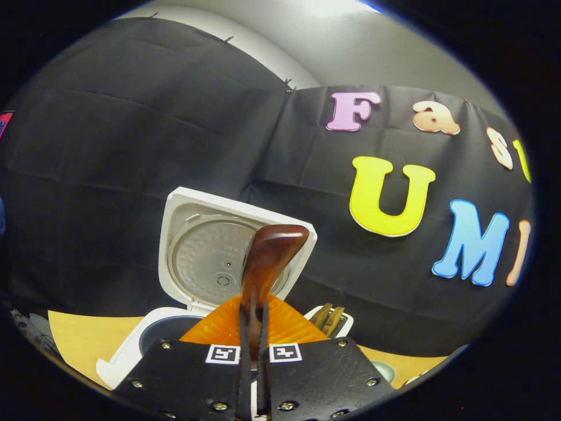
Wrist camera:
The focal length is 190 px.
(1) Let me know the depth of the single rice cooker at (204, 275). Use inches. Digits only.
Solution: 10.4
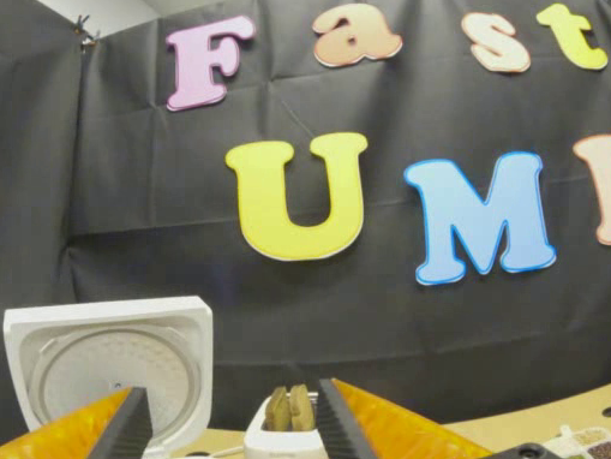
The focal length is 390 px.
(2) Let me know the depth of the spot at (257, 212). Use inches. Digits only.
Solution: 38.2
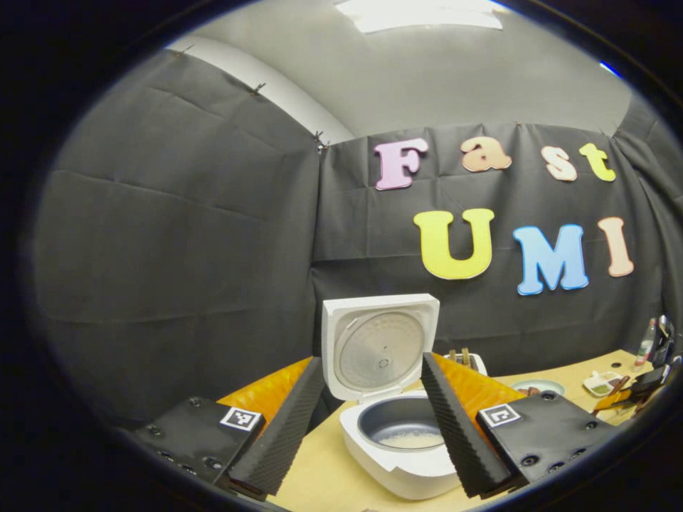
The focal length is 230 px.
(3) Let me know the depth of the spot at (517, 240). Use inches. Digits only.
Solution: 29.8
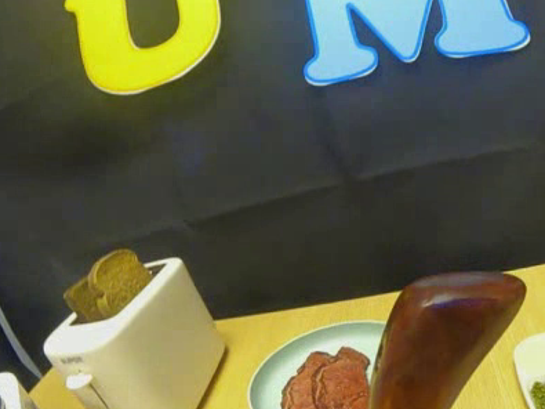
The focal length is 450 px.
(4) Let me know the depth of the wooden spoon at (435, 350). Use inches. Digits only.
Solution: 3.1
